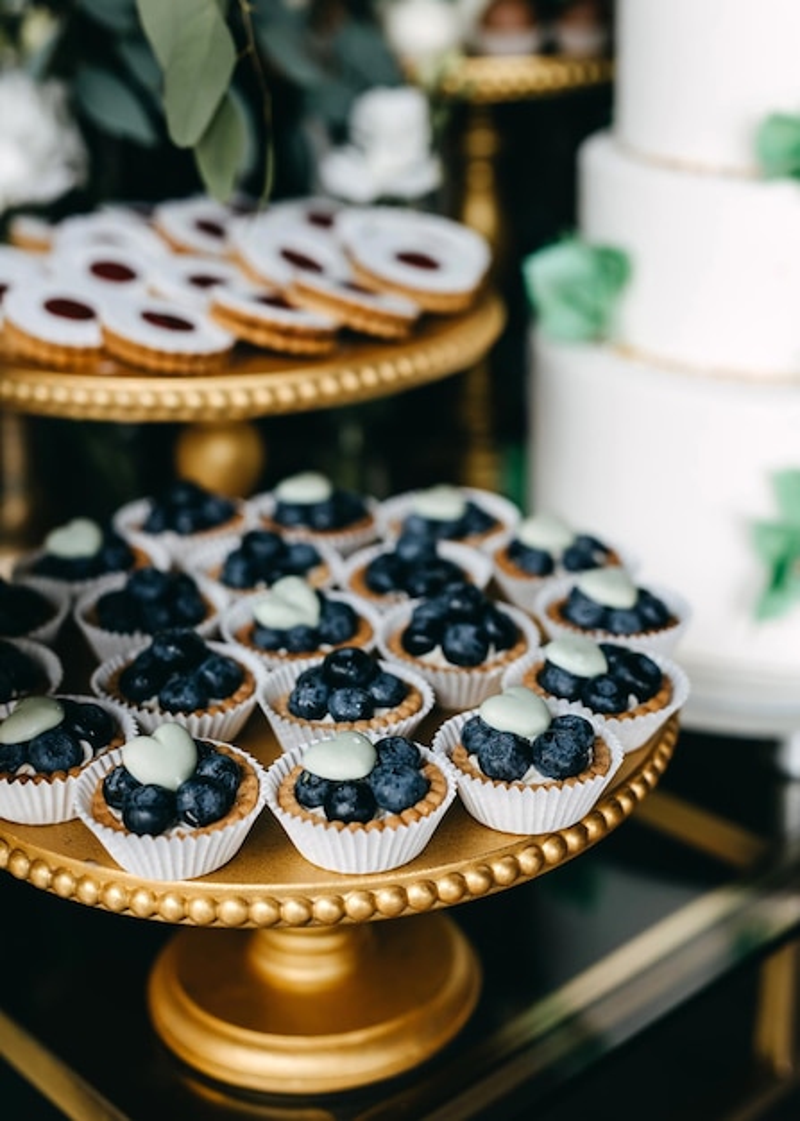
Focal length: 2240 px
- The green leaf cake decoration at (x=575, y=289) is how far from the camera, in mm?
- 916 millimetres or so.
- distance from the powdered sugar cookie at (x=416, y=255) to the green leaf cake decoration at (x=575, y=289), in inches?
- They're about 2.7 inches apart.
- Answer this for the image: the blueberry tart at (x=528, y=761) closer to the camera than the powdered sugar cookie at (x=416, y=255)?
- yep
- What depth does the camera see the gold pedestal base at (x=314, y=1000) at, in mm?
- 766 millimetres or so.
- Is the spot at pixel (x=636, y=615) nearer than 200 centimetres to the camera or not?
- yep
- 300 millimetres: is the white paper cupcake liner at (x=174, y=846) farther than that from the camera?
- yep
